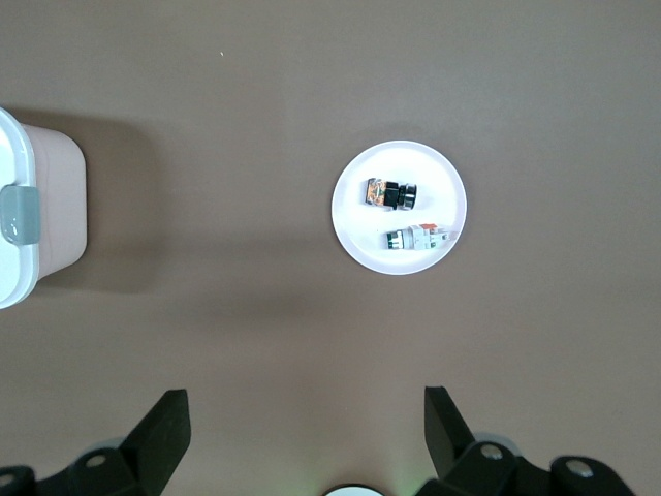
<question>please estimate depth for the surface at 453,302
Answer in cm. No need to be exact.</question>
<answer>59 cm</answer>
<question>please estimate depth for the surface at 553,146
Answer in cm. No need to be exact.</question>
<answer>54 cm</answer>
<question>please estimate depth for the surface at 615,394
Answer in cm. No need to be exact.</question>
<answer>60 cm</answer>
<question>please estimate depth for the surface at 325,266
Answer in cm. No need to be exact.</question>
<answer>59 cm</answer>
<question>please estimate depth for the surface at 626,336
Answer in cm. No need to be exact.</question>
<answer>58 cm</answer>
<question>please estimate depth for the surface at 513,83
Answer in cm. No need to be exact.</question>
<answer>53 cm</answer>
